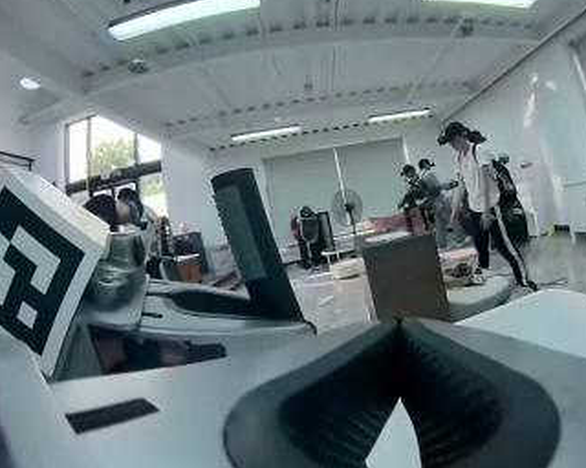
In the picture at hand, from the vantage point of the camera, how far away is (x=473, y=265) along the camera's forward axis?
9.892 ft

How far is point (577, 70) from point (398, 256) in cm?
546.4

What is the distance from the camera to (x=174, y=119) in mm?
6380

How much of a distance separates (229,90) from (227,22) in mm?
2063

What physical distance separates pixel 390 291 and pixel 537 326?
1423 mm

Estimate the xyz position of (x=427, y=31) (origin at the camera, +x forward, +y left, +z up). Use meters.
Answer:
(3.383, -1.975, 3.288)

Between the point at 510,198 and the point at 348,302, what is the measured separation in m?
2.841

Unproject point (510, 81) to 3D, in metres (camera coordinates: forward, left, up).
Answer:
(4.661, -5.071, 3.696)

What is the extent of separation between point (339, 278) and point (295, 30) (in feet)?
15.606

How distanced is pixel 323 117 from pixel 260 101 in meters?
1.564

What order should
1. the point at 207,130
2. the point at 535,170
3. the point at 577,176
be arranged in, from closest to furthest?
the point at 577,176, the point at 535,170, the point at 207,130

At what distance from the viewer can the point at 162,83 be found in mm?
4698

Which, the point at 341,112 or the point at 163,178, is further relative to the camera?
the point at 163,178

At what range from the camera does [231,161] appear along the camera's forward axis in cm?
721.3

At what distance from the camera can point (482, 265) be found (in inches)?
123.60

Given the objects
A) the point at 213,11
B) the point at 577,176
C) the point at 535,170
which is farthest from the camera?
the point at 535,170

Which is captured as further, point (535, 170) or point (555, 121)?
point (535, 170)

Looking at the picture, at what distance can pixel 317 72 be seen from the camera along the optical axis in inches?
195.18

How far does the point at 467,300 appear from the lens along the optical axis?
7.604ft

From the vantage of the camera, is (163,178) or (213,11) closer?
(213,11)

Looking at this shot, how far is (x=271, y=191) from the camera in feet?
22.905

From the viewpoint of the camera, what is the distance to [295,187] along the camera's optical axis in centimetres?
684.9

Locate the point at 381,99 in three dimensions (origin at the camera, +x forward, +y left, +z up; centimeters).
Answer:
(608.0, -203.7, 330.9)
